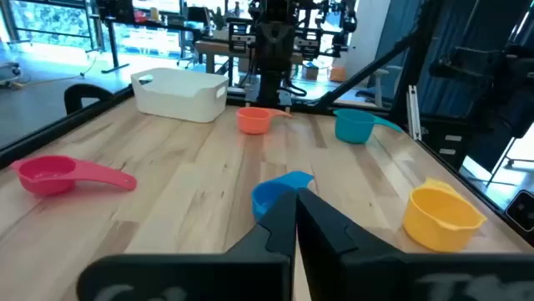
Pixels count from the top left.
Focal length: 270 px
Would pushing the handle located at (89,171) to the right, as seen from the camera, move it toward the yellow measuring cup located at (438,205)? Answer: Yes.
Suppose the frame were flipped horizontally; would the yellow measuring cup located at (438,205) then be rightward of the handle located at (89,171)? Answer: No.
